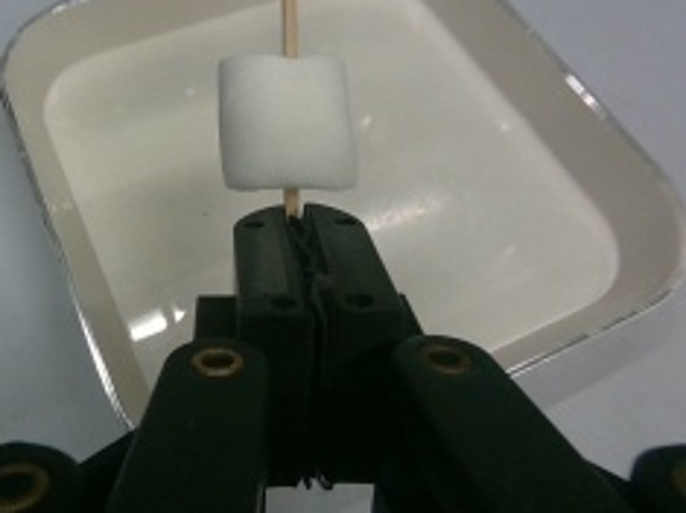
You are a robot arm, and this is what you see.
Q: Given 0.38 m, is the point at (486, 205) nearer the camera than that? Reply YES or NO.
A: YES
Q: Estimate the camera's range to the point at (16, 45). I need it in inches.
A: approximately 6.4 in
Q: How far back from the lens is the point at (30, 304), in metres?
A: approximately 0.152 m
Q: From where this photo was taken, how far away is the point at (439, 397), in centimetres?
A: approximately 6.7 cm
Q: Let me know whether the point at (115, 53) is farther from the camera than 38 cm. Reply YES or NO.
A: NO
